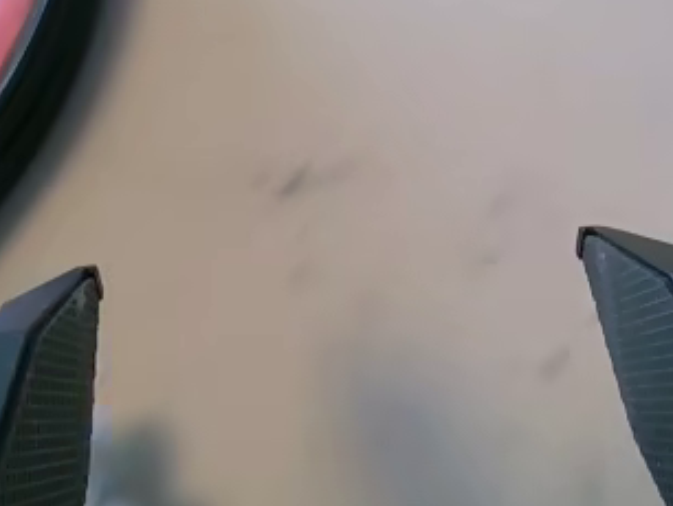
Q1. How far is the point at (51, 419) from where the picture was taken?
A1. 103 mm

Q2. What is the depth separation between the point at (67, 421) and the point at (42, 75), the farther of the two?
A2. 125 mm

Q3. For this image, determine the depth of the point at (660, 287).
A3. 106 mm

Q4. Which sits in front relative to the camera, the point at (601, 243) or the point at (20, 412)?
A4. the point at (20, 412)

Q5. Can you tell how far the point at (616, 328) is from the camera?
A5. 124 mm

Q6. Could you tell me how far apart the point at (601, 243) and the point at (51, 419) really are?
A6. 81 mm

